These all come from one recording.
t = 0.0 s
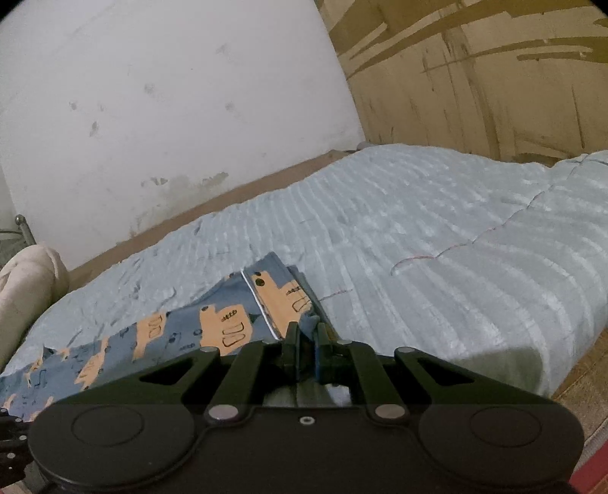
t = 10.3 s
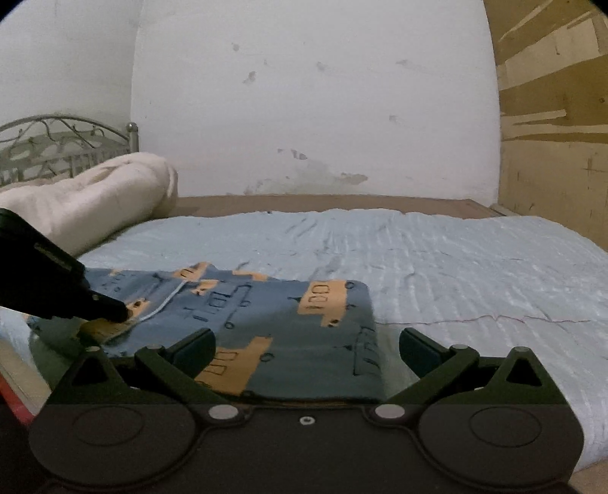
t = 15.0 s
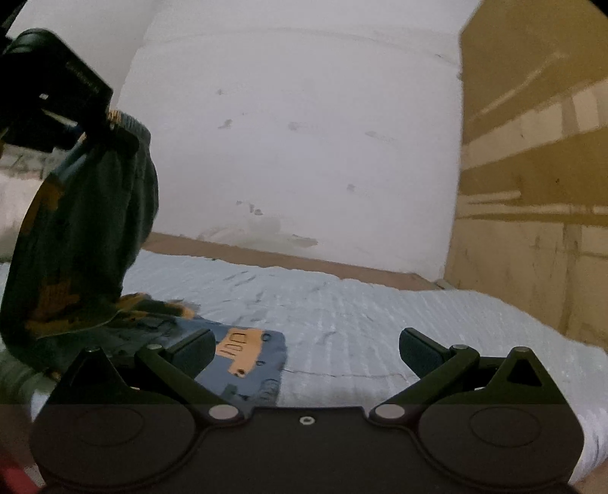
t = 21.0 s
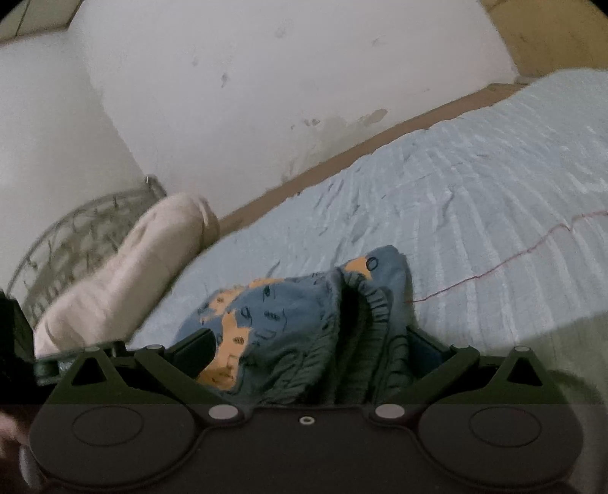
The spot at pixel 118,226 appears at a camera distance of 1.56 m.
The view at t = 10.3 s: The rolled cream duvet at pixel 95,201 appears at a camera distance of 0.58 m.
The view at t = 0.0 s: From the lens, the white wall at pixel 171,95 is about 1.22 m away.
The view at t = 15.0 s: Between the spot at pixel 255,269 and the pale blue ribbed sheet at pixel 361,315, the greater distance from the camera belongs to the spot at pixel 255,269.
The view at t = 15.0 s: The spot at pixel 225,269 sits 0.67 m from the camera.
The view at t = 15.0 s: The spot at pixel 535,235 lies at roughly 0.75 m from the camera.
